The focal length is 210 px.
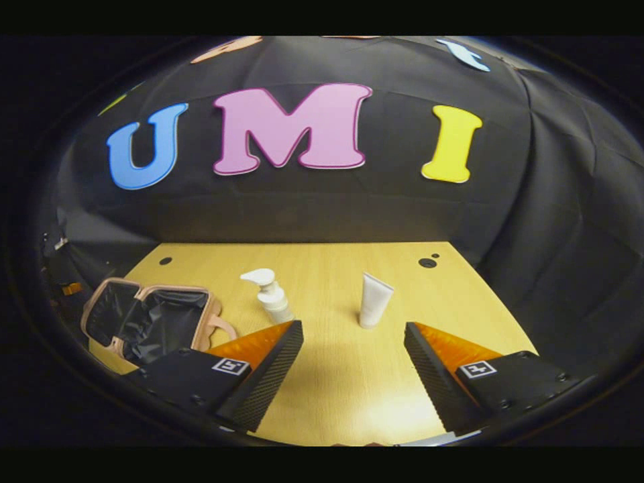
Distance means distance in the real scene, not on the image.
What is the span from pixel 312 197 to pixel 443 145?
1.333 ft

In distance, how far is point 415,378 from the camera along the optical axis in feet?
0.802

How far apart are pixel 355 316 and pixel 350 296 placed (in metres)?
0.065

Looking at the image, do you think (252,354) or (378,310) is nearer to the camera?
(252,354)

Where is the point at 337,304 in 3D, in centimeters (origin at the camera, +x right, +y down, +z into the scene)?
(3.1, 15.9, 43.4)

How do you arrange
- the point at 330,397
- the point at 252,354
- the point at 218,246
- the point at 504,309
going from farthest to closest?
the point at 218,246 → the point at 504,309 → the point at 330,397 → the point at 252,354

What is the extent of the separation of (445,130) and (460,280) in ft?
1.625

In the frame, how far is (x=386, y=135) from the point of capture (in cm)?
42.4

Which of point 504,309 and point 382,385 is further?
point 504,309

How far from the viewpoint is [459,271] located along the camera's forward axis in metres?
0.512

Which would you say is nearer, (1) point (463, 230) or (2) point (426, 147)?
(2) point (426, 147)

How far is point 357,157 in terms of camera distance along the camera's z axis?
18.32 inches

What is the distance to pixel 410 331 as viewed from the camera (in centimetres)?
12.2

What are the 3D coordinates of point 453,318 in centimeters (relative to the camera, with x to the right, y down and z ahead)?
(29.8, 19.7, 35.9)

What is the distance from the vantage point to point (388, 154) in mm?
458

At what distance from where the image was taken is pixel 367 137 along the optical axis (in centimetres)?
42.9

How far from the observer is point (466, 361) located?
0.210 feet

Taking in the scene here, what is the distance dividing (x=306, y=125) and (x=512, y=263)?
907 mm

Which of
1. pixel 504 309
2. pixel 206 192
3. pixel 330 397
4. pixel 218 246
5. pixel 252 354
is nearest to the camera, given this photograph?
pixel 252 354

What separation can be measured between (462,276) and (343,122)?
587 millimetres

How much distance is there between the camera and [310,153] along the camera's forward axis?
459 mm

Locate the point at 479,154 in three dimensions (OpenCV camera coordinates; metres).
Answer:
(0.460, -0.324, 0.409)

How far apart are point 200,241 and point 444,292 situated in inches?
32.79
